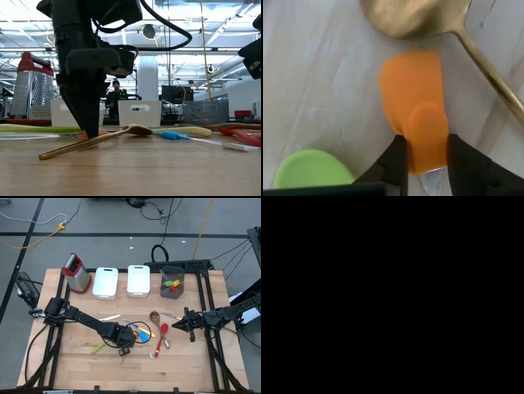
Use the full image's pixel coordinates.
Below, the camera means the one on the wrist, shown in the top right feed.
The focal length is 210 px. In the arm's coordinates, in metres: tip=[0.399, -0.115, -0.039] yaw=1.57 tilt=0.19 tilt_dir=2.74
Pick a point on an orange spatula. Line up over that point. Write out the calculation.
Orange spatula: at (416, 119)
Where the gripper would land: (427, 143)
Error right in the picture ≈ -0.007 m
Error up in the picture ≈ 0.015 m
Picture right, in the arm's axes = (cos(yaw), sin(yaw)) = (cos(1.57), sin(1.57)) = (0.001, 1.000)
Picture up, in the arm's axes = (-sin(yaw), cos(yaw)) = (-1.000, 0.001)
Move = error right * picture right + error up * picture up = -0.007 * (0.001, 1.000) + 0.015 * (-1.000, 0.001) = (-0.015, -0.007) m
Goal = tip + move = (0.399, -0.115) + (-0.015, -0.007) = (0.384, -0.122) m
Length of the move = sqrt((-0.015)^2 + (-0.007)^2) = 0.017 m
Already lined up (within 0.02 m)? 0.017 < 0.02, so yes
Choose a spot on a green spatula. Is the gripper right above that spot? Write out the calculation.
Green spatula: at (310, 171)
Where the gripper would land: (427, 143)
Error right in the picture ≈ -0.061 m
Error up in the picture ≈ -0.013 m
Picture right, in the arm's axes = (cos(yaw), sin(yaw)) = (cos(1.57), sin(1.57)) = (0.001, 1.000)
Picture up, in the arm's axes = (-sin(yaw), cos(yaw)) = (-1.000, 0.001)
Move = error right * picture right + error up * picture up = -0.061 * (0.001, 1.000) + (-0.013) * (-1.000, 0.001) = (0.013, -0.061) m
Goal = tip + move = (0.399, -0.115) + (0.013, -0.061) = (0.412, -0.176) m
Length of the move = sqrt(0.013^2 + (-0.061)^2) = 0.062 m
Lined up (within 0.02 m)? 0.062 >= 0.02, so no
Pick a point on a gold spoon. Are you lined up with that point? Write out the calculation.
Gold spoon: at (416, 10)
Where the gripper would land: (427, 143)
Error right in the picture ≈ -0.007 m
Error up in the picture ≈ 0.065 m
Picture right, in the arm's axes = (cos(yaw), sin(yaw)) = (cos(1.57), sin(1.57)) = (0.001, 1.000)
Picture up, in the arm's axes = (-sin(yaw), cos(yaw)) = (-1.000, 0.001)
Move = error right * picture right + error up * picture up = -0.007 * (0.001, 1.000) + 0.065 * (-1.000, 0.001) = (-0.065, -0.007) m
Goal = tip + move = (0.399, -0.115) + (-0.065, -0.007) = (0.334, -0.122) m
Length of the move = sqrt((-0.065)^2 + (-0.007)^2) = 0.065 m
Lined up (within 0.02 m)? 0.065 >= 0.02, so no
